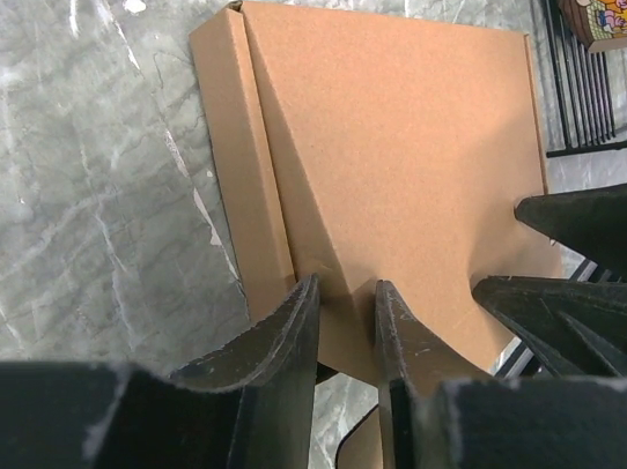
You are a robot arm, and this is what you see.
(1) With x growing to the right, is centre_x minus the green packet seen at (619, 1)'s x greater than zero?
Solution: no
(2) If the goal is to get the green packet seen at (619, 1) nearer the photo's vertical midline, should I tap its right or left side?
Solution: right
